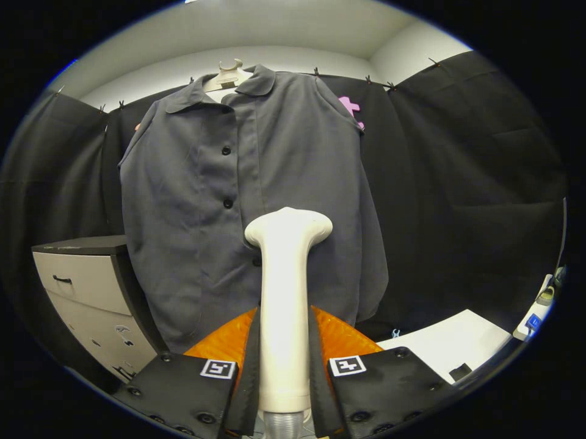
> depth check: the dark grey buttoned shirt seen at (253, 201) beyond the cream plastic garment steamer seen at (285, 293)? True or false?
true
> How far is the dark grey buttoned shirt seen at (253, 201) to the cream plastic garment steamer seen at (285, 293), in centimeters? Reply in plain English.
From the dark grey buttoned shirt seen at (253, 201) to the cream plastic garment steamer seen at (285, 293) it is 20.3 cm.
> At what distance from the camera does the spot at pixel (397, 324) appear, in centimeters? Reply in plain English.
The spot at pixel (397, 324) sits 98.6 cm from the camera.
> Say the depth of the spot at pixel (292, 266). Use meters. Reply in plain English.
The depth of the spot at pixel (292, 266) is 0.137 m.
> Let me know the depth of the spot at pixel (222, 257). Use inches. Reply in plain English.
Measured from the camera, the spot at pixel (222, 257) is 11.1 in away.
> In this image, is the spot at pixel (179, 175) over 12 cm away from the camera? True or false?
true
